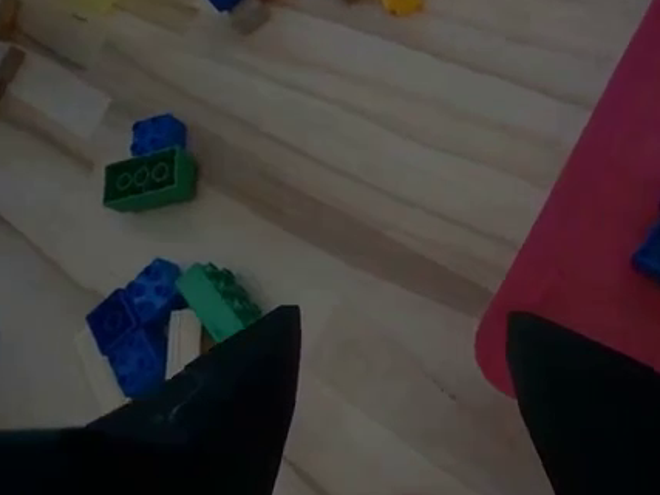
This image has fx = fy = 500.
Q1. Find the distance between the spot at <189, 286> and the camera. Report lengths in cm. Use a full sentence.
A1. The distance between the lens and the spot at <189, 286> is 30.7 cm.

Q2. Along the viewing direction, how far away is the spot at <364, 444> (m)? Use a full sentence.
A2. The depth of the spot at <364, 444> is 0.275 m.

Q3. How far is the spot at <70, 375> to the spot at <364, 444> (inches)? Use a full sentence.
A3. The 3D distance between the spot at <70, 375> and the spot at <364, 444> comes to 8.8 in.

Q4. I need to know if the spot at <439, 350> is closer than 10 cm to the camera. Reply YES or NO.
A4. NO

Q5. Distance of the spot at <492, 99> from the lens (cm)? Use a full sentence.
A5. From the lens, the spot at <492, 99> is about 29.4 cm away.

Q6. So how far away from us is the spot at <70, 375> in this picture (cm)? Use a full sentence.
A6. From where the picture was taken, the spot at <70, 375> is about 36.9 cm away.

